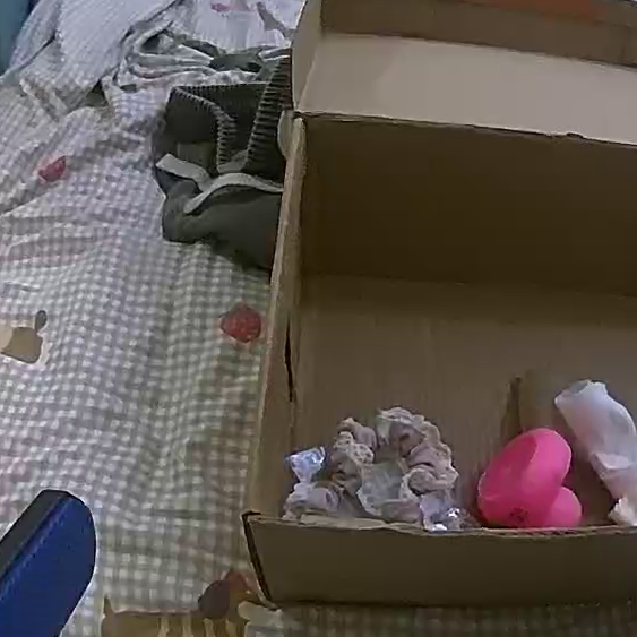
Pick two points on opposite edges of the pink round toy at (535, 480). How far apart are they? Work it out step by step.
Physical size ≈ 3.7 cm
Endpoints: (478, 491), (566, 475)
Size in pixels = √((566 - 478)² + (491 - 475)²) = 89 px
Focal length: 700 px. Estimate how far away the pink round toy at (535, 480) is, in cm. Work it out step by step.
Depth = focal length × physical size / size in pixels = 700 × 3.7 / 89 = 29.1 cm
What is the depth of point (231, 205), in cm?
40.7
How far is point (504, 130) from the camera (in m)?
0.30
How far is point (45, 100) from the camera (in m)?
0.47
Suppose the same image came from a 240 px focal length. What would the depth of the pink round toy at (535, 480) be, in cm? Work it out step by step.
Depth = focal length × physical size / size in pixels = 240 × 3.7 / 89 = 10.0 cm
